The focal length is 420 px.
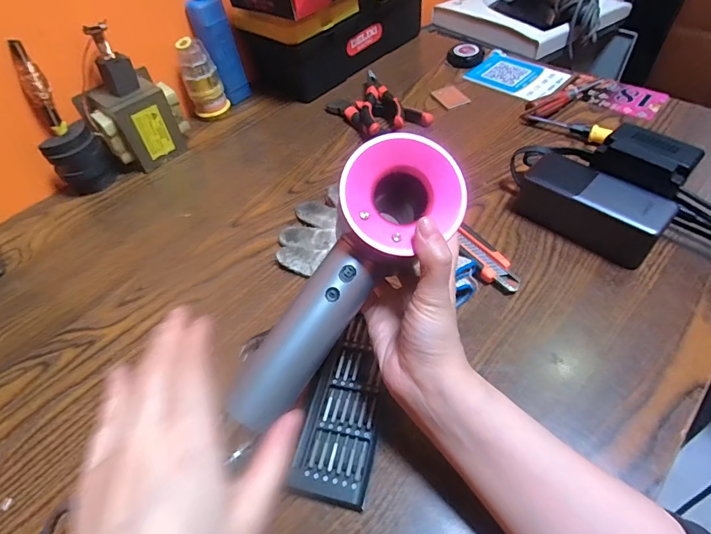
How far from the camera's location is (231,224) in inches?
19.57

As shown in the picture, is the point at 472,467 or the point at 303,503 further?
the point at 303,503

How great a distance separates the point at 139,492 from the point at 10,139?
0.528 meters

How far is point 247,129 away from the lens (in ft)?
2.029

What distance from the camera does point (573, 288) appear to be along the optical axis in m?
0.399

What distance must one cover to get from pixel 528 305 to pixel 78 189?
0.569 meters

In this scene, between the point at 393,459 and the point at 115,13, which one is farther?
the point at 115,13

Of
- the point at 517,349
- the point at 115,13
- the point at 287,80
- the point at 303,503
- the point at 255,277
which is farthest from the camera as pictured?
the point at 287,80

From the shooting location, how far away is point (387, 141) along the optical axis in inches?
10.37

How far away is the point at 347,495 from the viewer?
0.296 meters

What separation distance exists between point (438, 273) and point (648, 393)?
221mm

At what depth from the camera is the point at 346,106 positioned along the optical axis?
2.008 feet

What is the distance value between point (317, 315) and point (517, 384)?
0.192 meters

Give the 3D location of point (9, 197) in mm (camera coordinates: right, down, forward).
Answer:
(-429, -87, 523)

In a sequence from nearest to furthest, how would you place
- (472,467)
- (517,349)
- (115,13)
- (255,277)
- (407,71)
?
(472,467) < (517,349) < (255,277) < (115,13) < (407,71)

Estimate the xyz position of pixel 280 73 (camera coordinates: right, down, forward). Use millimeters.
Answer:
(-111, -286, 622)

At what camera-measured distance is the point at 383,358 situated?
0.282 meters

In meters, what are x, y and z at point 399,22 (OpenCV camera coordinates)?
(0.074, -0.405, 0.697)

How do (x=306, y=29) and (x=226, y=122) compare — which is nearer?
(x=306, y=29)

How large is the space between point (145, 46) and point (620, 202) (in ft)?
1.967

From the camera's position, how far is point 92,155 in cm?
52.7

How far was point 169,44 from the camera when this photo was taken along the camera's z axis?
57.3 centimetres

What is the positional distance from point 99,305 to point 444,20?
860 millimetres
